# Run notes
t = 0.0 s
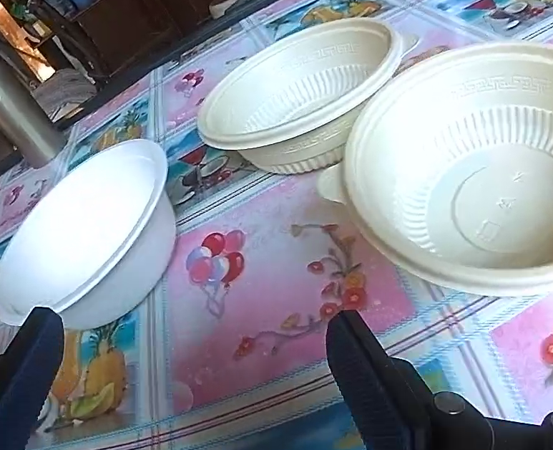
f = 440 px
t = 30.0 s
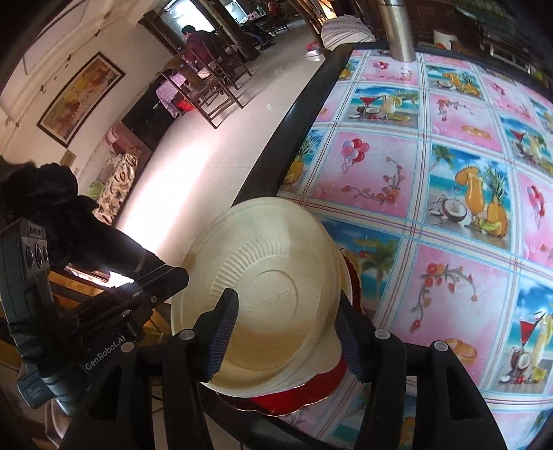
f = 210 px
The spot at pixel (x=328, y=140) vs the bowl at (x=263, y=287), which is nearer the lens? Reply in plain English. Of the spot at pixel (x=328, y=140) and the bowl at (x=263, y=287), the lower depth value goes to the bowl at (x=263, y=287).
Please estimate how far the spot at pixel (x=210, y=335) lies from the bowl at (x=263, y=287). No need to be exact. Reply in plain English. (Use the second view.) distance from the spot at pixel (x=210, y=335) to the bowl at (x=263, y=287) is roughly 10 centimetres
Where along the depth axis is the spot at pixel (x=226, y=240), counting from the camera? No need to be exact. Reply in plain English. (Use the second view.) Along the camera's viewing axis, the spot at pixel (x=226, y=240) is 19 centimetres out.
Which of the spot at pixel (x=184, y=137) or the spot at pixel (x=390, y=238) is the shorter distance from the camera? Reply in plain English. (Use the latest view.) The spot at pixel (x=184, y=137) and the spot at pixel (x=390, y=238) differ in depth, and the closer of them is the spot at pixel (x=390, y=238).
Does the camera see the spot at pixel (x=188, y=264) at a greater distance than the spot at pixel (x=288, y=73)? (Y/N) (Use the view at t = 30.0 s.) N
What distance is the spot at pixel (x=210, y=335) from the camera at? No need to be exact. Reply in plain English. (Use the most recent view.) The spot at pixel (x=210, y=335) has a depth from the camera of 8 centimetres.
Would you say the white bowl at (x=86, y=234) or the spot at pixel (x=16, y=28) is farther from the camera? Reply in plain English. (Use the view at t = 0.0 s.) Of the white bowl at (x=86, y=234) and the spot at pixel (x=16, y=28), the one with the larger depth is the spot at pixel (x=16, y=28).
